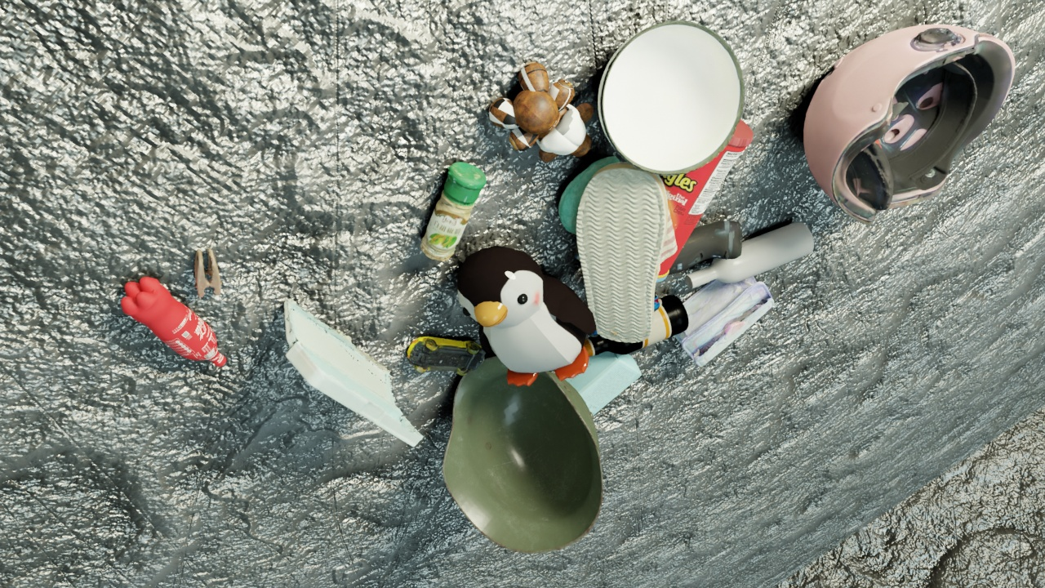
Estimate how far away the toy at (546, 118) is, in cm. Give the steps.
Opposite edges: (517, 80), (591, 143)
Real span: about 10.3 cm
Span in the image = sqrt((591 - 517)^2 + (143 - 80)^2) = 97 px
Focal length: about 750 px
Depth = focal length * real span / span in the image = 750 * 10.3 / 97 = 79.6 cm
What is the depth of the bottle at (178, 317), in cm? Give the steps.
Opposite edges: (125, 284), (226, 362)
Real span: about 13.3 cm
Span in the image = sqrt((226 - 125)^2 + (362 - 284)^2) = 128 px
Depth = focal length * real span / span in the image = 750 * 13.3 / 128 = 77.9 cm
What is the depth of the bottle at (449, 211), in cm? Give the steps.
Opposite edges: (471, 164), (434, 259)
Real span: about 11.3 cm
Span in the image = sqrt((471 - 434)^2 + (259 - 164)^2) = 102 px
Depth = focal length * real span / span in the image = 750 * 11.3 / 102 = 83.1 cm
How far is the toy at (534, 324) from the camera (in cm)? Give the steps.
Opposite edges: (521, 251), (521, 386)
Real span: about 16.6 cm
Span in the image = 386 - 251 = 135 px
Depth = focal length * real span / span in the image = 750 * 16.6 / 135 = 92.2 cm
